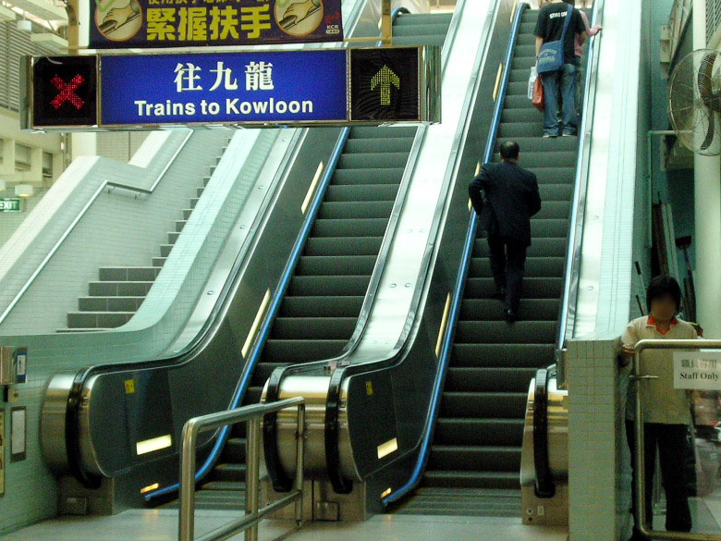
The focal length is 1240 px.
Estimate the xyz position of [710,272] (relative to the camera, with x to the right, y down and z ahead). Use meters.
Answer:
(3.86, 0.02, 13.81)

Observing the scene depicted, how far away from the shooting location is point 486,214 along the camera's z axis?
1055cm

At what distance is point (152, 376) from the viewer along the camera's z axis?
28.2 feet

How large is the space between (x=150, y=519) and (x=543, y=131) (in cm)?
737

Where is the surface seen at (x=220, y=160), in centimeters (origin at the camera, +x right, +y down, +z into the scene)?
(-149, -117, 1305)

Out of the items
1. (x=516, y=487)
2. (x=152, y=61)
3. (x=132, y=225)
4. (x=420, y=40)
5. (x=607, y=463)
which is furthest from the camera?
(x=420, y=40)

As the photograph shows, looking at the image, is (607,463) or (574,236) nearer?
(607,463)

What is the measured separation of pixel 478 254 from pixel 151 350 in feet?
12.4

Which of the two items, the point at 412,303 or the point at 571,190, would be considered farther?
the point at 571,190

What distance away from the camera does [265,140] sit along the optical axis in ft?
42.3

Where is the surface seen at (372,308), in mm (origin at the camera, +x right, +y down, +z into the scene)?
(91, 301, 9827)

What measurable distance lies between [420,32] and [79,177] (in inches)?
268

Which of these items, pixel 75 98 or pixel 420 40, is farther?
pixel 420 40

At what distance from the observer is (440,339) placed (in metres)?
10.4

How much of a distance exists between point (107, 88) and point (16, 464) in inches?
94.0

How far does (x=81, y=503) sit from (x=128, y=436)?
0.55m

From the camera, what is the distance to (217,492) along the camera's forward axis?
351 inches

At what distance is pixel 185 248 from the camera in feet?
35.1

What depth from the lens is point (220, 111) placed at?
7535 millimetres

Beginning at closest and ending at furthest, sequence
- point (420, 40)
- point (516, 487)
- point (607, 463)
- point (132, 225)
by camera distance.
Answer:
point (607, 463)
point (516, 487)
point (132, 225)
point (420, 40)

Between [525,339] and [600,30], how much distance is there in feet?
17.7

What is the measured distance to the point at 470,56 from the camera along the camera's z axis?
46.9 ft

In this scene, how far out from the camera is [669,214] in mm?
16510
